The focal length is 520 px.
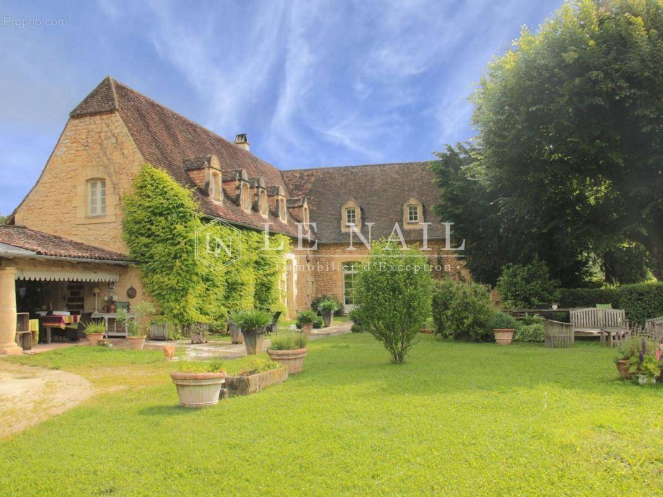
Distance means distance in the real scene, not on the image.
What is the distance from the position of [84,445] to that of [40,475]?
68 centimetres

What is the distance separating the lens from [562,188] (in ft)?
52.1

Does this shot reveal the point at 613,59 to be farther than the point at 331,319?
No

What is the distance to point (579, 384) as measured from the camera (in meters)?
7.18

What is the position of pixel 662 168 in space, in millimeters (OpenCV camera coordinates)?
(8984, -2186, 14002)

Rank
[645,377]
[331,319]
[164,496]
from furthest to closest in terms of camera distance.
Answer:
[331,319]
[645,377]
[164,496]

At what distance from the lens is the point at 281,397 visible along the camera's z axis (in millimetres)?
6625

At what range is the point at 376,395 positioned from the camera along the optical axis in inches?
262

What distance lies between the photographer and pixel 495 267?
66.3ft

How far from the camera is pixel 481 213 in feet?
66.2

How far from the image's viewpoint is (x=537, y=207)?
52.3 feet

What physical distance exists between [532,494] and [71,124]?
1652cm

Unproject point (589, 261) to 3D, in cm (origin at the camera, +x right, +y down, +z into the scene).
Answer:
(1013, 50, 2024)

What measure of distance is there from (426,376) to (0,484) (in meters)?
5.71

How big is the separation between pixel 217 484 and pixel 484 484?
2.03 metres

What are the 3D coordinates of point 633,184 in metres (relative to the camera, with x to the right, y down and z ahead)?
(8.40, -1.79, 14.34)

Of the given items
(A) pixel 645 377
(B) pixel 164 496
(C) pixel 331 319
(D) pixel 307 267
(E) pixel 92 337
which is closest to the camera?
(B) pixel 164 496

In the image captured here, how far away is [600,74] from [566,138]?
1781 mm

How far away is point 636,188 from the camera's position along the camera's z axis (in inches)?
548

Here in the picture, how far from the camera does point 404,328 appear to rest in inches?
368

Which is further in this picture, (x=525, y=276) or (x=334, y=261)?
(x=334, y=261)

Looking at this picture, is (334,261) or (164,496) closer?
(164,496)

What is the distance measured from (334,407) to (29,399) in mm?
4411
